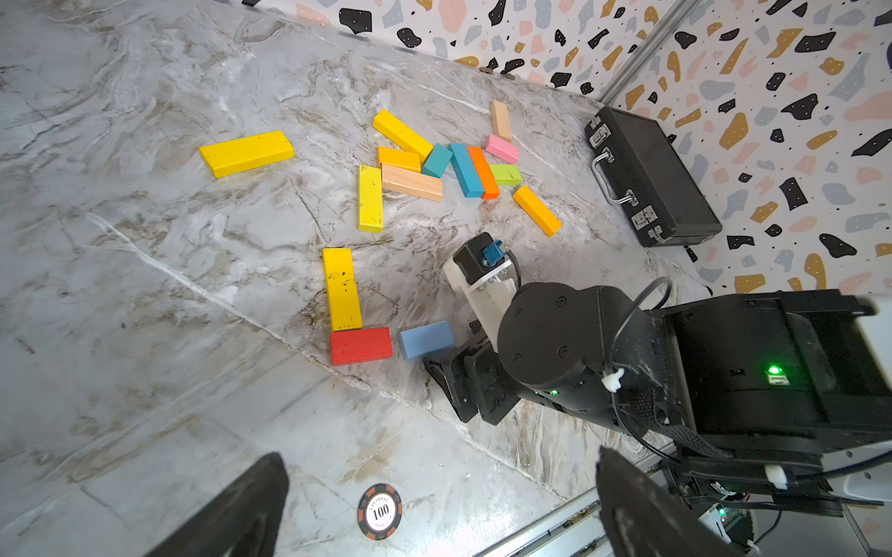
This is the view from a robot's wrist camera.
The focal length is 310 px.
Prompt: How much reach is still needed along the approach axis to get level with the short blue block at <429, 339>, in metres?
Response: 0.224 m forward.

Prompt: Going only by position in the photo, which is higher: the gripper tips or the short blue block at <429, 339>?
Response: The short blue block at <429, 339> is higher in the photo.

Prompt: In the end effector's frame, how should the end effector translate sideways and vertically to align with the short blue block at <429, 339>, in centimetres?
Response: The in-plane displacement from the gripper axis to the short blue block at <429, 339> amounts to 1.2 cm left and 11.5 cm down.

